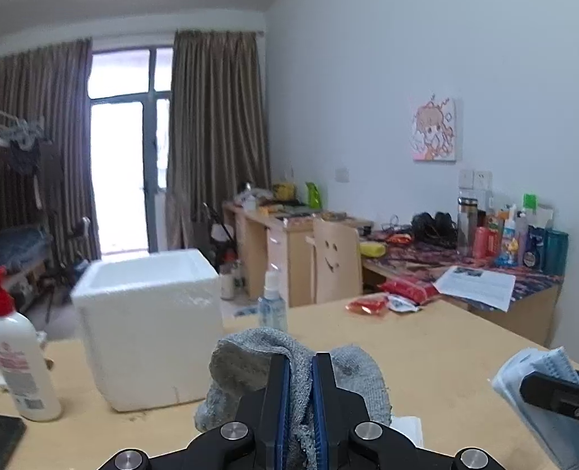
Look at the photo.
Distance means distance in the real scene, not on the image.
How much distance lies between pixel (473, 138) and pixel (516, 283), point to point?

0.74 m.

Work out how far pixel (473, 138) is from the camera's viewpoint.

1.29 m.

For this image, determine the depth of pixel (61, 285).

2.84 m.

Looking at this photo, what's the depth of pixel (516, 283)?

0.82 m.

I want to know how far pixel (510, 107) is from the camera.

1.08 m.

In the actual world, pixel (510, 107) is how far from pixel (335, 66)?

1.53 m.

